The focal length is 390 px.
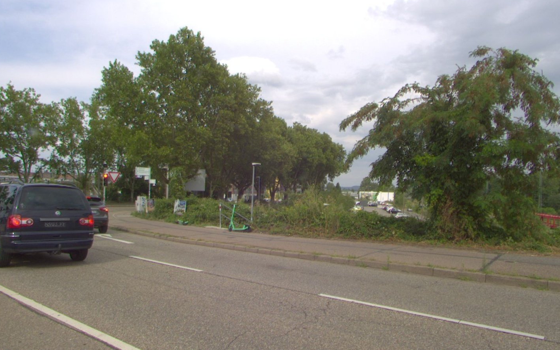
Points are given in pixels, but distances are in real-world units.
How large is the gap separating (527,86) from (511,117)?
3641 mm

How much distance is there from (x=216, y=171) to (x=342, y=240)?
44985 mm

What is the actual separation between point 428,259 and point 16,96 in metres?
56.2

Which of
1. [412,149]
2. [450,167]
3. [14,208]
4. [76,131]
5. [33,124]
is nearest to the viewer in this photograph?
[14,208]

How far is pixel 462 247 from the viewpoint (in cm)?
1142

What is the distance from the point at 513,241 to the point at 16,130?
190 feet

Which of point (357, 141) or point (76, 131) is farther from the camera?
point (76, 131)

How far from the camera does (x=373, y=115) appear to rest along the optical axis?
13828 mm

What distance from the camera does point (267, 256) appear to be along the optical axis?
10.7 meters

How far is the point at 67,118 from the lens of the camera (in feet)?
218

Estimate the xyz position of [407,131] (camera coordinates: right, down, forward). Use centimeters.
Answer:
(361, -118, 1110)

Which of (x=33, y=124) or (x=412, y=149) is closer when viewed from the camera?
(x=412, y=149)

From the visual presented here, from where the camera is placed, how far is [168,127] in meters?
43.2

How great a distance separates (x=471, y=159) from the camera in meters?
11.5

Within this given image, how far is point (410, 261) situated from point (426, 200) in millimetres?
5022

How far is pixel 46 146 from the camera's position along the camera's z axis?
166 ft

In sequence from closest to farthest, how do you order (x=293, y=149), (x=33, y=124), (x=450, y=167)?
(x=450, y=167), (x=33, y=124), (x=293, y=149)

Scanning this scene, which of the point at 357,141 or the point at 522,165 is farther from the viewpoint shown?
the point at 357,141

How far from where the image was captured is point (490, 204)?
11144 millimetres

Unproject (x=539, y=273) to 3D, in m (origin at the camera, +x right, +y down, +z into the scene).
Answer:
(5.13, 1.88, 7.68)

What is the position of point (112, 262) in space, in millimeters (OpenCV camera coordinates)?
(-3870, 1926, 8775)

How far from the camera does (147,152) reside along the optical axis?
40.3 meters

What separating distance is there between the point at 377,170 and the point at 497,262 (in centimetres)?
493
